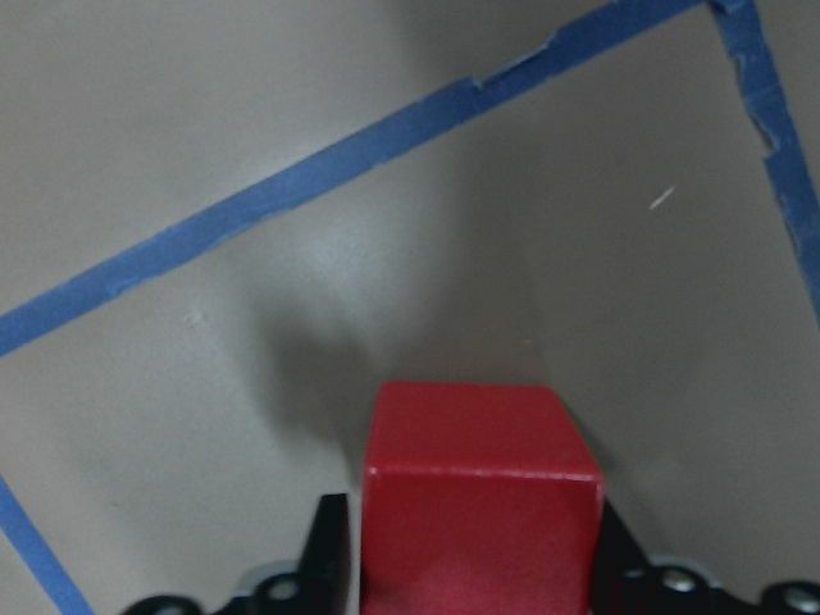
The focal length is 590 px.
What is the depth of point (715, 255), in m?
0.158
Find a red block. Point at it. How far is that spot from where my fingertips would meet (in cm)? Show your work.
Where the fingertips would meet: pixel (459, 523), depth ~ 16.0 cm
Red block: pixel (484, 483), depth ~ 12.3 cm
Forward = object depth - fingertip depth = 12.3 - 16.0 = -3.7 cm
Right of the fingertips ~ 0.2 cm
Down from the fingertips ~ -2.1 cm
Total distance = sqrt(forward**2 + right**2 + down**2) = sqrt((-3.7)**2 + 0.2**2 + (-2.1)**2) = 4.3 cm
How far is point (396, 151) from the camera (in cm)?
15.2
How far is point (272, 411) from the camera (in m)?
0.169
